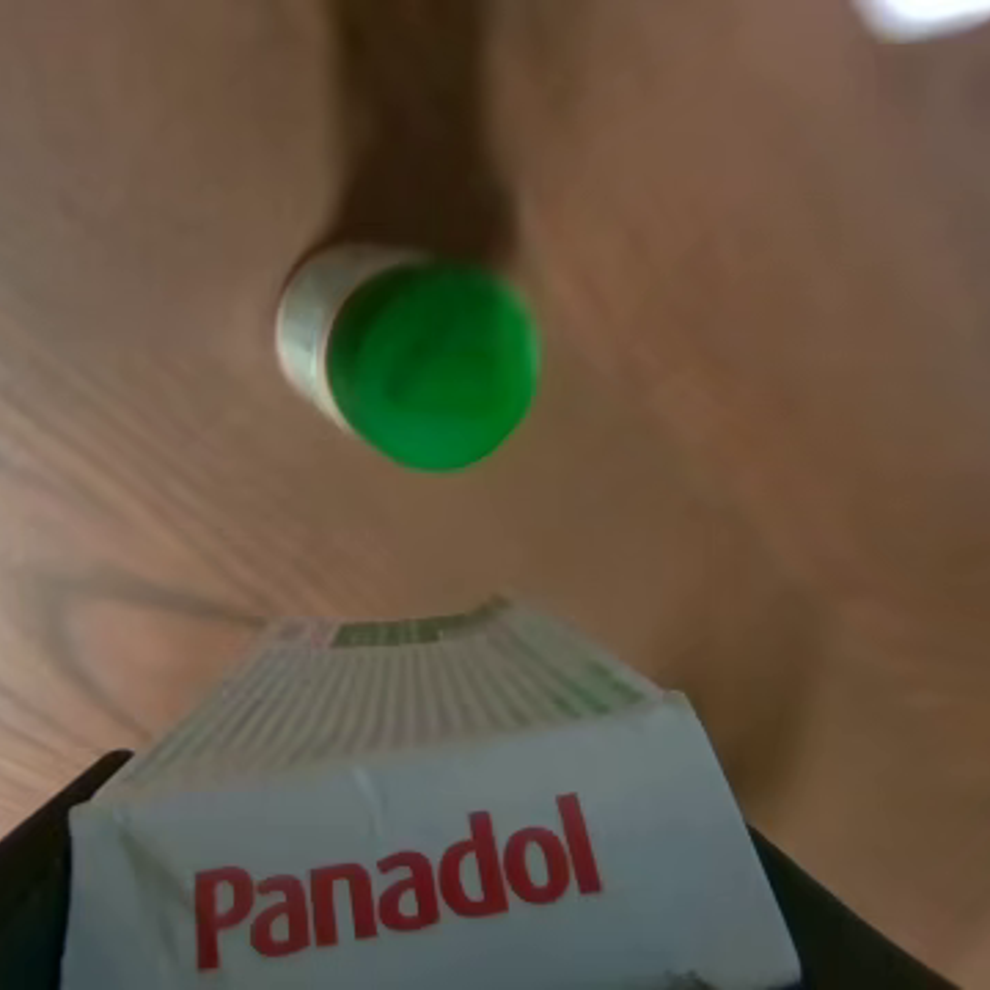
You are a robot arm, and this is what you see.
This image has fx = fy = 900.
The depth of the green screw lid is 27.5 centimetres.
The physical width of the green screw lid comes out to 6.9 centimetres.
